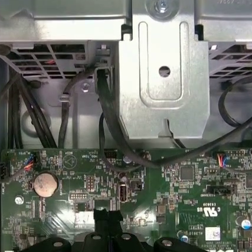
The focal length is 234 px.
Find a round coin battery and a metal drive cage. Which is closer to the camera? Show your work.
Round coin battery: pixel (46, 183), depth: about 19.8 cm
Metal drive cage: pixel (165, 75), depth: about 12.5 cm
Compare the depths: 12.5 < 19.8
Closer to the camera: metal drive cage
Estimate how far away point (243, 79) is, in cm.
19.7
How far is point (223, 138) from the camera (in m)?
0.19
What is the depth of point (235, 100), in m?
0.22
